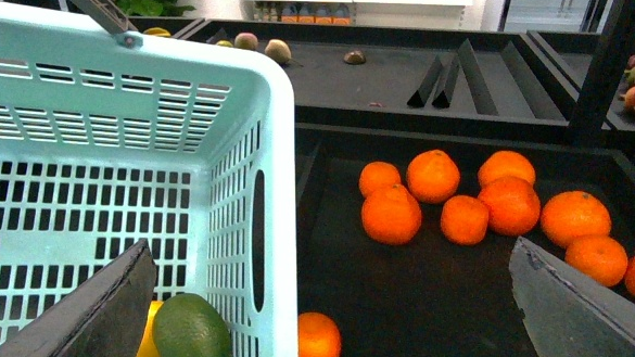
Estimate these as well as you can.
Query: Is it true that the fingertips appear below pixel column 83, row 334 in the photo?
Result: No.
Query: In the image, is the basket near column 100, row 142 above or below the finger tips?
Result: Above.
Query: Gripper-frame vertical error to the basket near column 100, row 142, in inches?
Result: Down: 5.3 in.
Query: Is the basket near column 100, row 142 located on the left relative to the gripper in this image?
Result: Yes.
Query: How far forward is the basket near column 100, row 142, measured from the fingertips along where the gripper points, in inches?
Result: 11.9 in.
